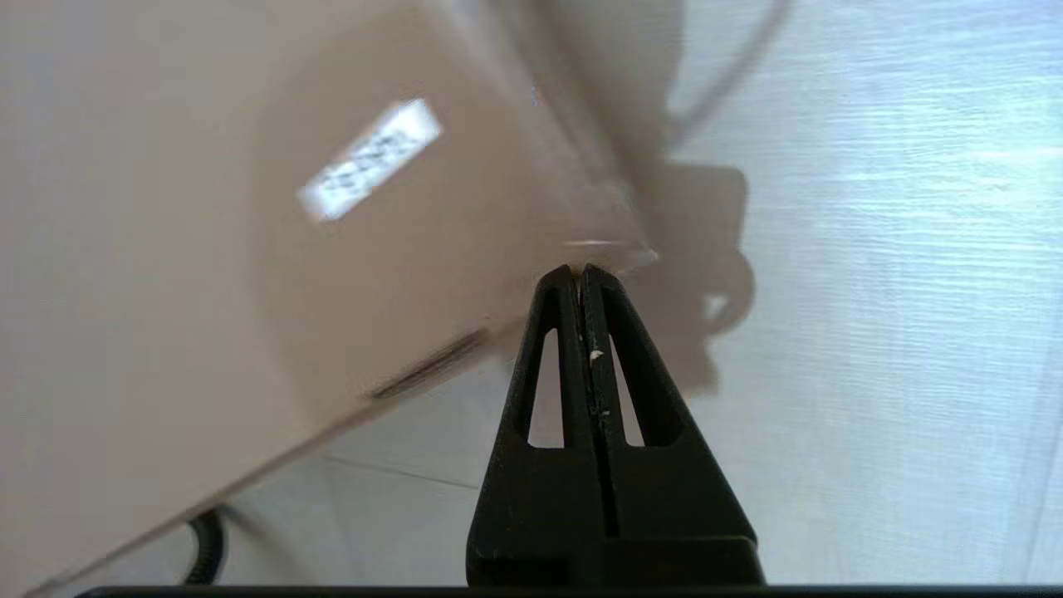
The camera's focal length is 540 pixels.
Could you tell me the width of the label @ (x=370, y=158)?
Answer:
2.1 centimeters
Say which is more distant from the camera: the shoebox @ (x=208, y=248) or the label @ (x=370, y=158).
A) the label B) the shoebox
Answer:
B
